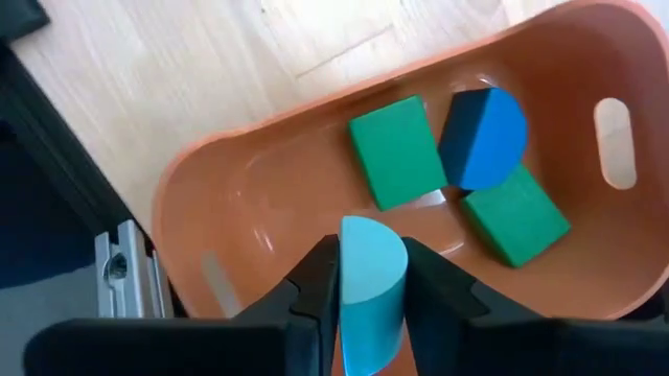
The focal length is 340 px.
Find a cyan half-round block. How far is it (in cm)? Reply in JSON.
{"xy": [372, 252], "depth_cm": 9.1}
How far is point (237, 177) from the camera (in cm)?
14.9
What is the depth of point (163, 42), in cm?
13.6
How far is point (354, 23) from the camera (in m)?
0.142
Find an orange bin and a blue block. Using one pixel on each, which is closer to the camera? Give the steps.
Orange bin: pixel (261, 187), depth ≈ 15.2 cm
Blue block: pixel (484, 137), depth ≈ 12.6 cm
Compare the depths: 12.6 < 15.2
Closer to the camera: blue block
